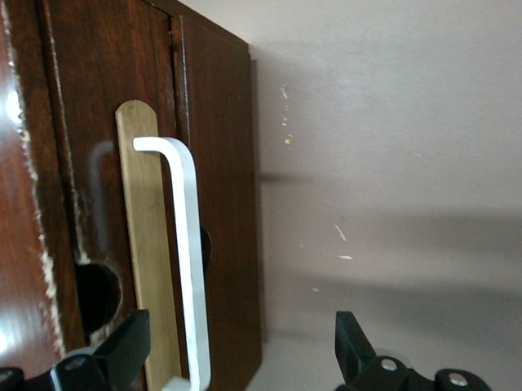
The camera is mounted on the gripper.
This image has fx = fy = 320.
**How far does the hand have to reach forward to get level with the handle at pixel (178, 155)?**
0.3 inches

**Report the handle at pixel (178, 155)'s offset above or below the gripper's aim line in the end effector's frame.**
3.3 inches up

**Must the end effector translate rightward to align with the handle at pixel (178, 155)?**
No

